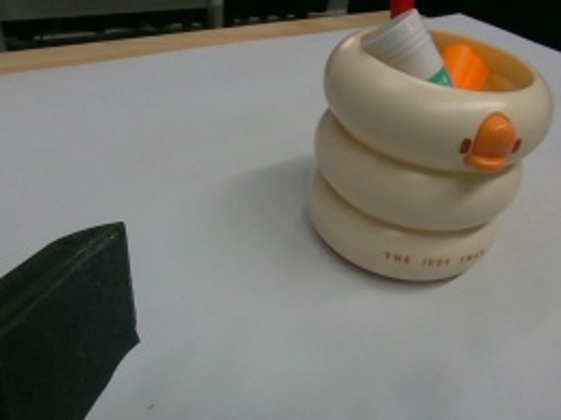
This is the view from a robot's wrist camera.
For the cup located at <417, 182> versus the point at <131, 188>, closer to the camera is the cup located at <417, 182>.
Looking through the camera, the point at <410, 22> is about eighteen centimetres away.
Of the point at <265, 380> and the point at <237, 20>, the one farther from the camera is the point at <237, 20>.
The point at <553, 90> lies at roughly forty-seven centimetres from the camera.
